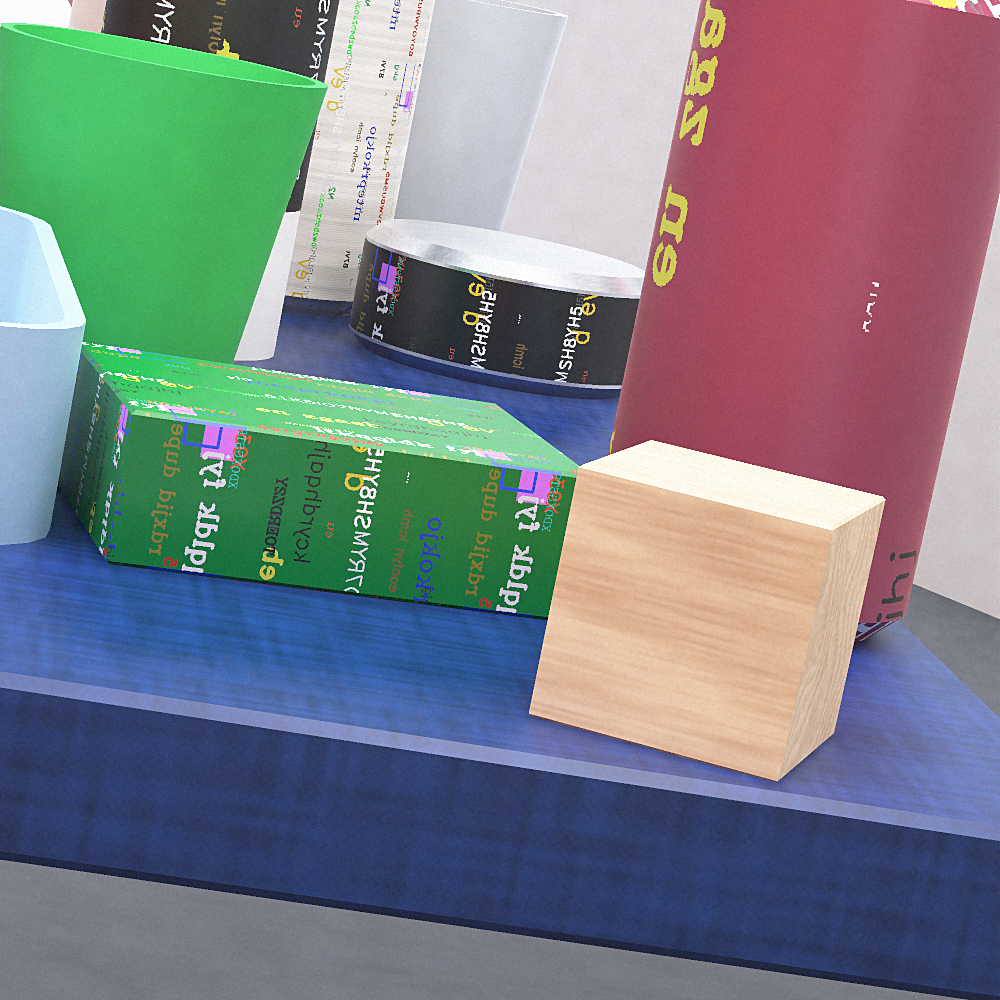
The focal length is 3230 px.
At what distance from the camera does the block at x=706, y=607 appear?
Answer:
52.4 centimeters.
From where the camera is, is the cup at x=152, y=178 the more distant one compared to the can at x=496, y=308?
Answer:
No
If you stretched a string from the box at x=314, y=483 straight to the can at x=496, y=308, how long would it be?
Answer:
I get 29.8 centimeters.
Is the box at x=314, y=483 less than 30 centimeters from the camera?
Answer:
No
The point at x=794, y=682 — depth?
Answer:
That's 52.1 centimeters.
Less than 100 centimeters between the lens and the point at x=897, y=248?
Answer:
Yes
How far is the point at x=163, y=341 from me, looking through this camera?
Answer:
Close to 76.1 centimeters.
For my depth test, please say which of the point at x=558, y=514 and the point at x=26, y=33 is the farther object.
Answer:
The point at x=26, y=33 is further.
